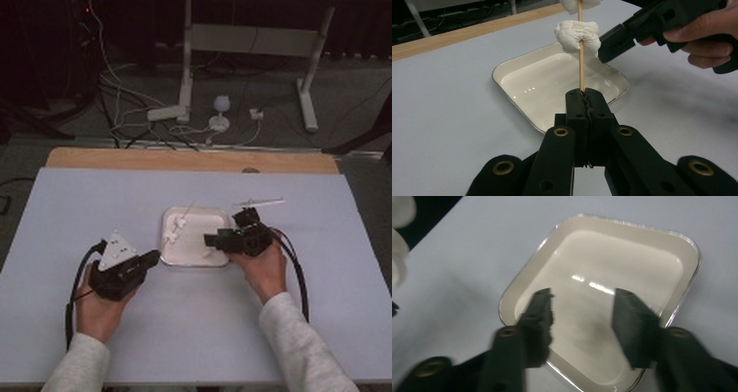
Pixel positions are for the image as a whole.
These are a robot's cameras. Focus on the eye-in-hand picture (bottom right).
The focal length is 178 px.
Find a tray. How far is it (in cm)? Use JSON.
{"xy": [637, 257], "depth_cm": 17.4}
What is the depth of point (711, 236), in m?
0.159
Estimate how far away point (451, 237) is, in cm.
33.5
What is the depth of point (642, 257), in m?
0.172
